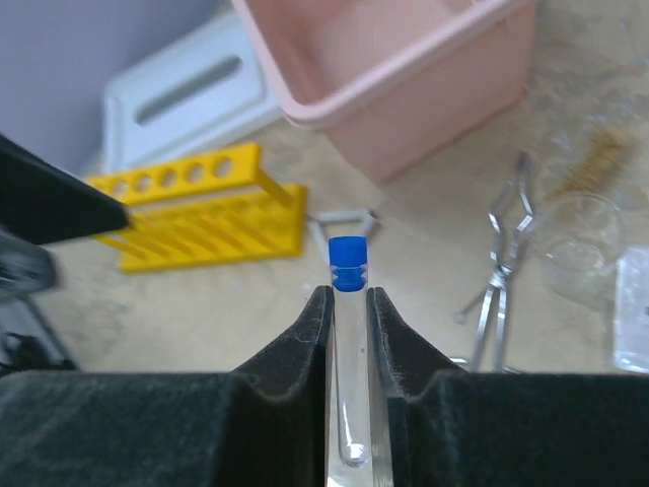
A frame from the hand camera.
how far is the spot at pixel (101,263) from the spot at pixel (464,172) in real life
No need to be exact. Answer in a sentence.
Taking depth into account, the spot at pixel (464,172) and the spot at pixel (101,263) are 44 cm apart.
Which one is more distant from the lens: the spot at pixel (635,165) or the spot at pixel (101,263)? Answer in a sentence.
Between the spot at pixel (635,165) and the spot at pixel (101,263), the more distant from the lens is the spot at pixel (101,263).
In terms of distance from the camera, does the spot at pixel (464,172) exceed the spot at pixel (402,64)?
Yes.
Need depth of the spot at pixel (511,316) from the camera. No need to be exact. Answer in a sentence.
The distance between the lens and the spot at pixel (511,316) is 34 cm.
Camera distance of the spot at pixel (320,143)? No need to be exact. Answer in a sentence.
The scene depth at the spot at pixel (320,143) is 48 cm.
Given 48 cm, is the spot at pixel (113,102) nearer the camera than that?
No.
